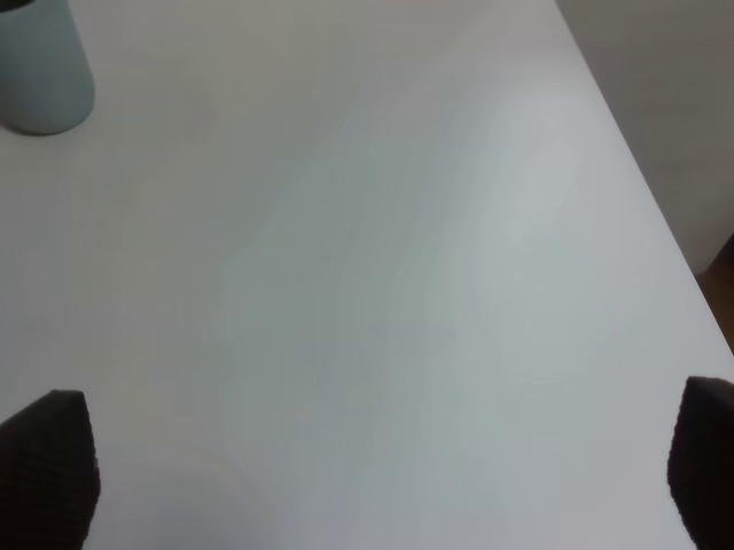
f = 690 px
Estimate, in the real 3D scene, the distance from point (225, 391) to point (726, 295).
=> around 102.8 centimetres
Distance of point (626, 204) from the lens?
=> around 41.8 centimetres
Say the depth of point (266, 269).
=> around 37.2 centimetres
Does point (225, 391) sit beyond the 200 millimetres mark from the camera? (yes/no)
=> yes
